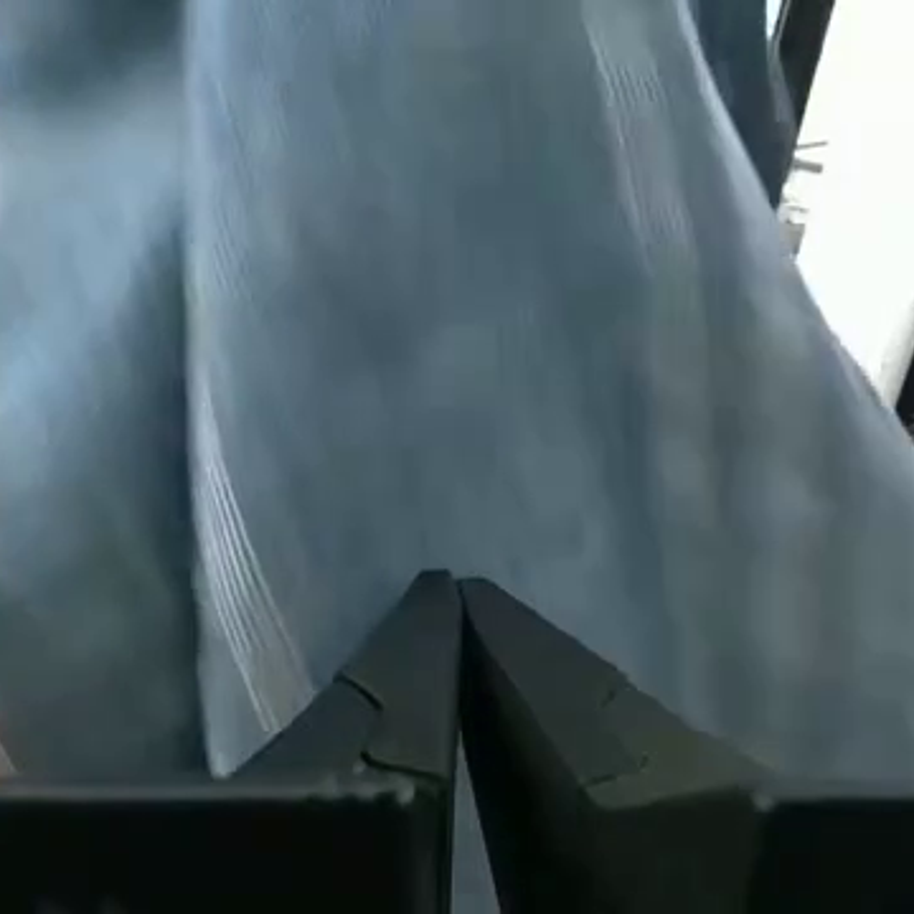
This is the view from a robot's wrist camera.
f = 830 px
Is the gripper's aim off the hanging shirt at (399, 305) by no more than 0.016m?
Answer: Nope
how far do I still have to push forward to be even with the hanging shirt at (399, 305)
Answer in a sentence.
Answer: The fingertips would draw level with the hanging shirt at (399, 305) after a forward move of 0.014m.
